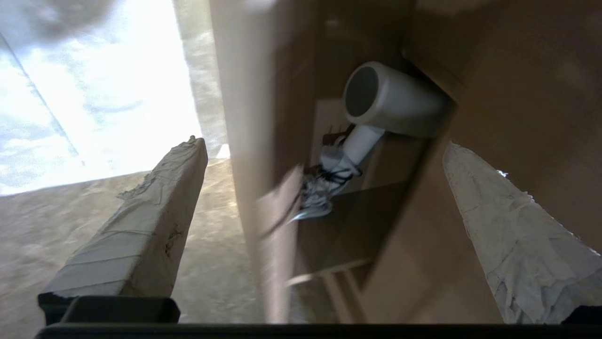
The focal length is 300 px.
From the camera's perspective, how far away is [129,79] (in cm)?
57.4

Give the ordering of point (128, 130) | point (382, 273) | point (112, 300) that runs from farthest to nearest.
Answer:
point (128, 130), point (382, 273), point (112, 300)

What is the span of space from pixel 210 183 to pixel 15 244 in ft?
1.24

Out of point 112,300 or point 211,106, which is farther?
point 211,106

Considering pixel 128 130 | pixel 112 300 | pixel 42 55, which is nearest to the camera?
pixel 112 300

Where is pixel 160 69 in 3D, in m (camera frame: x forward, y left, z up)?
(0.582, 0.275, 0.196)

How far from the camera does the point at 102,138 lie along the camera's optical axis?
64.3 centimetres

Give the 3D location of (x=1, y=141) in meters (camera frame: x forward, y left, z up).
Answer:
(0.573, 0.576, 0.056)

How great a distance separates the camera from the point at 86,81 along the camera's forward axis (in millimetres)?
551

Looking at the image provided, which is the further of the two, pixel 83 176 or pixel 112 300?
pixel 83 176

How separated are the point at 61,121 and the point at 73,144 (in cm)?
5.9

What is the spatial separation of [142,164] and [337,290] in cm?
55.0

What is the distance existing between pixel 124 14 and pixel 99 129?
25.0cm

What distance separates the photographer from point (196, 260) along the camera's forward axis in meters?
0.58

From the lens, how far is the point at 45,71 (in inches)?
20.37

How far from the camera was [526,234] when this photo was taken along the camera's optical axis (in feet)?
0.26

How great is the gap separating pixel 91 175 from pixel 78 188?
38 millimetres

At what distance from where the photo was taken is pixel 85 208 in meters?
0.65

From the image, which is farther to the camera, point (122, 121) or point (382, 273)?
point (122, 121)

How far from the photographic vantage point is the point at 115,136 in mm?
650

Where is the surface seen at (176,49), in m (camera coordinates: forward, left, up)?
(0.565, 0.236, 0.229)

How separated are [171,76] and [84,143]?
241 mm

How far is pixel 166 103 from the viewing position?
2.085 ft
